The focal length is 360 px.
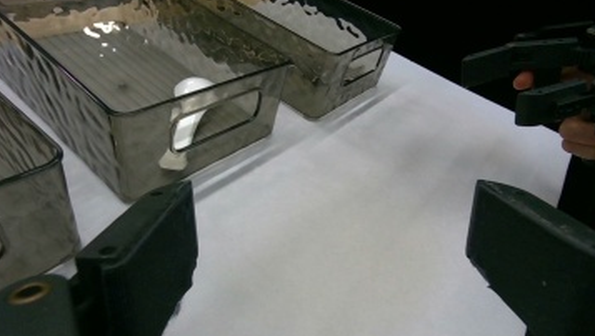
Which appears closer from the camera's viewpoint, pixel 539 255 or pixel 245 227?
pixel 539 255

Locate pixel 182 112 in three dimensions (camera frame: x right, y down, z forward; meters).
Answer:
(-0.073, -0.035, 0.232)

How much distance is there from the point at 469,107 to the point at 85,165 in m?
0.457

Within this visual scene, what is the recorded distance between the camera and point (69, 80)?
0.714 ft

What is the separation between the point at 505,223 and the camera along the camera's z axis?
8.0 centimetres

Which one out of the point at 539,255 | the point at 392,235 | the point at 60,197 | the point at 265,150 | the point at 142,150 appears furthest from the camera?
the point at 265,150

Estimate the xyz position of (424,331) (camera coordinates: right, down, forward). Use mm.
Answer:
(82, 106, 229)

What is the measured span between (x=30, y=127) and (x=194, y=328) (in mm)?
134

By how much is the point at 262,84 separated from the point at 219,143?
0.058 meters

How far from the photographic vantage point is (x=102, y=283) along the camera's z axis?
0.203 feet

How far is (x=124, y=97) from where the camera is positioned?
333 millimetres

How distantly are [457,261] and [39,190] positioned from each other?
0.909ft

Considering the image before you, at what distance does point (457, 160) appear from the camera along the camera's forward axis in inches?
15.23

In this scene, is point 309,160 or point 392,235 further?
point 309,160

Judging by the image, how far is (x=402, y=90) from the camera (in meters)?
0.480

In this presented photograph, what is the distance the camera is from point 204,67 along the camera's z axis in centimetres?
37.3

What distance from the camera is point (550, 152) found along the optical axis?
45.1 cm

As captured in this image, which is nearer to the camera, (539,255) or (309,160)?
(539,255)

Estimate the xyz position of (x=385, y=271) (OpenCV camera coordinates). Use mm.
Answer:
(64, 75, 258)

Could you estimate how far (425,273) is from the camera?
264 millimetres

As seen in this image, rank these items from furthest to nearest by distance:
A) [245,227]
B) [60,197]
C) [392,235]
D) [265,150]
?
[265,150], [392,235], [245,227], [60,197]

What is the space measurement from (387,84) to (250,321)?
1.231 ft

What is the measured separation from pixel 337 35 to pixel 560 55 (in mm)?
269
